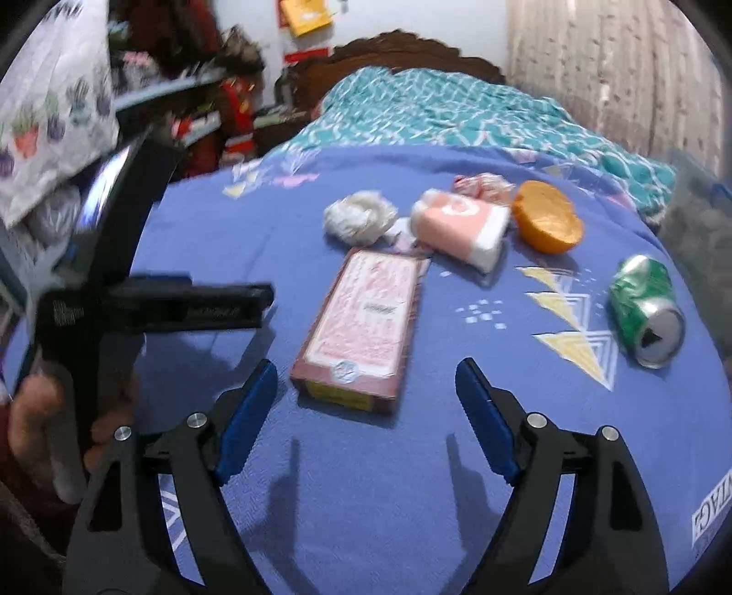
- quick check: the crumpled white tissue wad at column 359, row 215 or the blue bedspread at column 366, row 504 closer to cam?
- The blue bedspread.
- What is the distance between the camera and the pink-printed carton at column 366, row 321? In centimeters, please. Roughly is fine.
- 17 centimeters.
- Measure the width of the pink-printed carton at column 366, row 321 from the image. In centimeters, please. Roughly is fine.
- 6 centimeters.
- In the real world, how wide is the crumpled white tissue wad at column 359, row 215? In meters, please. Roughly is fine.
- 0.06 meters.
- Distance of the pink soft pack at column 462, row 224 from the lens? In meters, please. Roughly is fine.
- 0.23 meters.
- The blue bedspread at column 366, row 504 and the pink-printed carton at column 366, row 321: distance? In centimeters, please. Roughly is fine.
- 11 centimeters.
